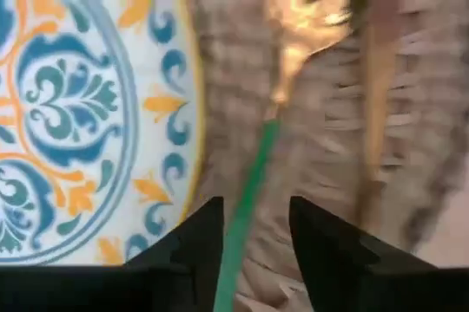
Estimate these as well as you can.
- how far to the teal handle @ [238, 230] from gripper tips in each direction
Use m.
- Left: 0.007 meters; down: 0.025 meters; forward: 0.019 meters.
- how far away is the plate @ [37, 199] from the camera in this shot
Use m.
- Approximately 0.133 meters.
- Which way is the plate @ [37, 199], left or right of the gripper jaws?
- Left.
